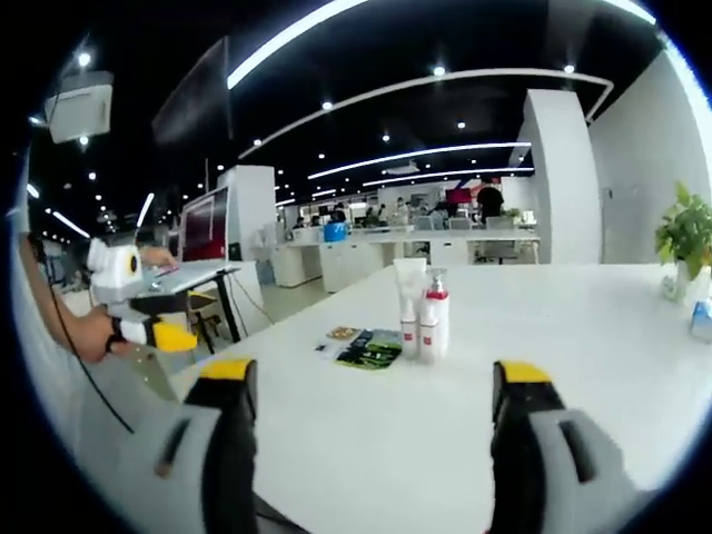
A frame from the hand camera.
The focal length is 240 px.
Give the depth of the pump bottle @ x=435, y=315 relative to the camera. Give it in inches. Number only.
14.8

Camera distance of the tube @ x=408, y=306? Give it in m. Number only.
0.400

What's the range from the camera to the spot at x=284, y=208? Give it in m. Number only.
5.203

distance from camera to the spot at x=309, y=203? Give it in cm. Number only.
533.1

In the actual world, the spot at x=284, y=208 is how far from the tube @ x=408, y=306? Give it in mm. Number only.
5428

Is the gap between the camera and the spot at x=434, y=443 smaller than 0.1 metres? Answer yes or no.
no

